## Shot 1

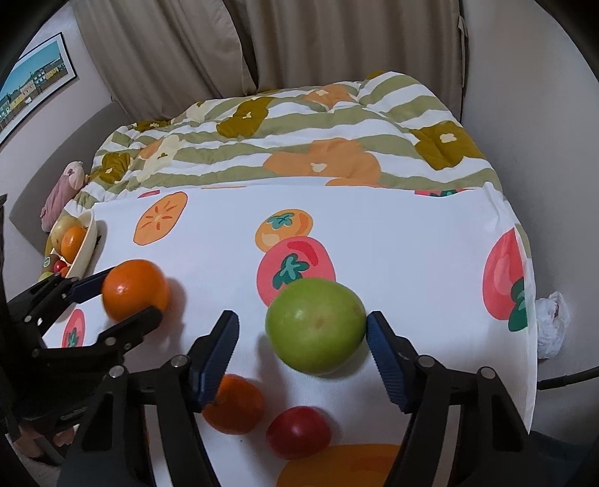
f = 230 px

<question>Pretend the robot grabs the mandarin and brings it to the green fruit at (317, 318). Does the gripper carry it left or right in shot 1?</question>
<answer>right</answer>
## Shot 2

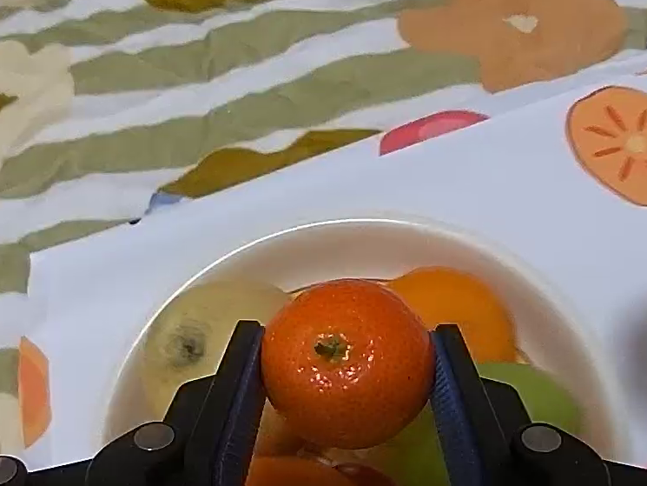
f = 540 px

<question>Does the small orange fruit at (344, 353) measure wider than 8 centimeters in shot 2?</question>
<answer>No</answer>
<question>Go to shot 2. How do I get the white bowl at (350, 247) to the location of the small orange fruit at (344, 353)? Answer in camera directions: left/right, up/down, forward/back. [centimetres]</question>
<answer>left 0.1; down 1.0; back 12.4</answer>
